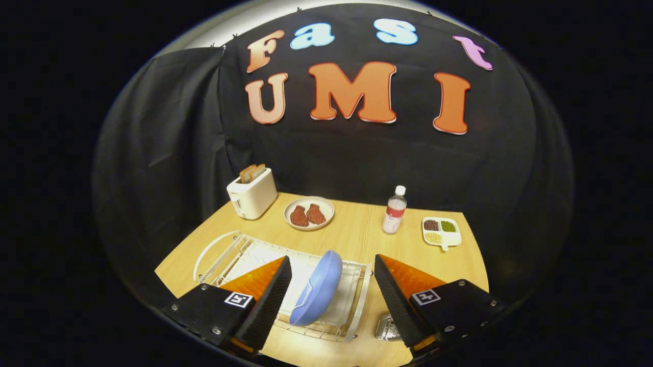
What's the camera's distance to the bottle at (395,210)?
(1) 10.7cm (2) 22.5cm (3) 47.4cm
3
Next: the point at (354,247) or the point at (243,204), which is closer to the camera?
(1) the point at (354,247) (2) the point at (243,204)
1
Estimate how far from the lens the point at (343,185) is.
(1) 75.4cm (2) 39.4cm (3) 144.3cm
1
